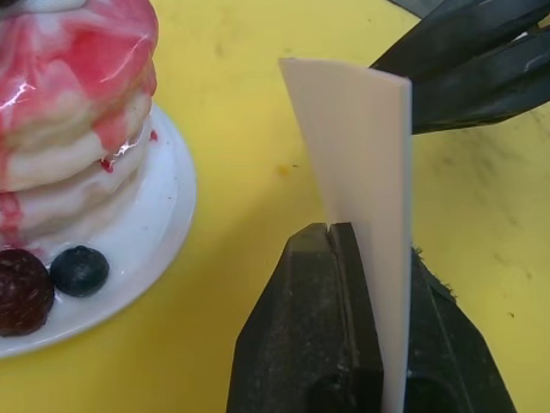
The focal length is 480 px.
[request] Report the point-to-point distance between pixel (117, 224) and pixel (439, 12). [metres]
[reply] 0.105 m
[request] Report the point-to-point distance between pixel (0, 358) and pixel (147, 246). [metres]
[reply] 0.047 m
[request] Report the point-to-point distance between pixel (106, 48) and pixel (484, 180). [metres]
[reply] 0.200 m
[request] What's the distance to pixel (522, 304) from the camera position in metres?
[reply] 0.194 m
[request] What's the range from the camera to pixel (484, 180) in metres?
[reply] 0.243 m
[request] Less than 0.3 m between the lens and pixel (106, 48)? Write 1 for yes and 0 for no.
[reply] 1
